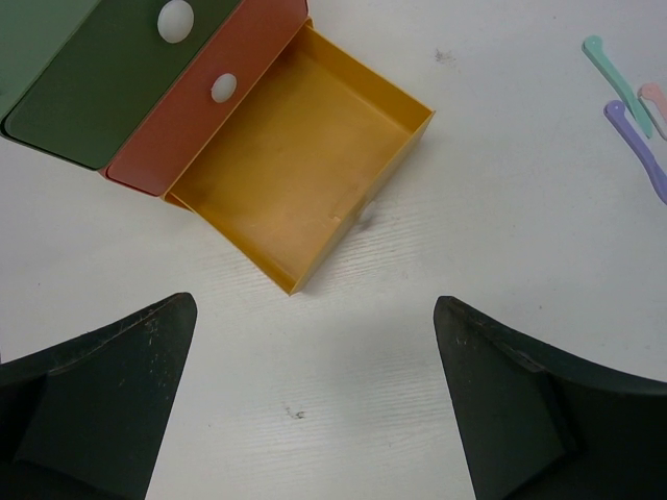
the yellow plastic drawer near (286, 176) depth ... 38cm
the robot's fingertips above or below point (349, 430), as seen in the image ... above
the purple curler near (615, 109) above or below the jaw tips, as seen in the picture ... above
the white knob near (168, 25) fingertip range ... 16cm
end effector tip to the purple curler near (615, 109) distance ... 36cm
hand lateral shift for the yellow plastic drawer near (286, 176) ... left by 4cm
